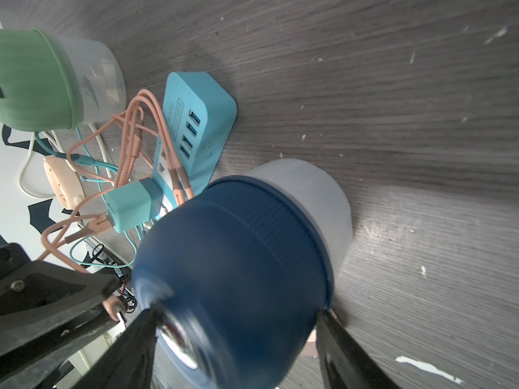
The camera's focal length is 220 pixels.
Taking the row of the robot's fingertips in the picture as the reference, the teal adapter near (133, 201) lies above it.
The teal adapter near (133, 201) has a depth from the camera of 20.2 cm.
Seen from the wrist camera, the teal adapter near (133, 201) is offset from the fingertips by 10.6 cm left.
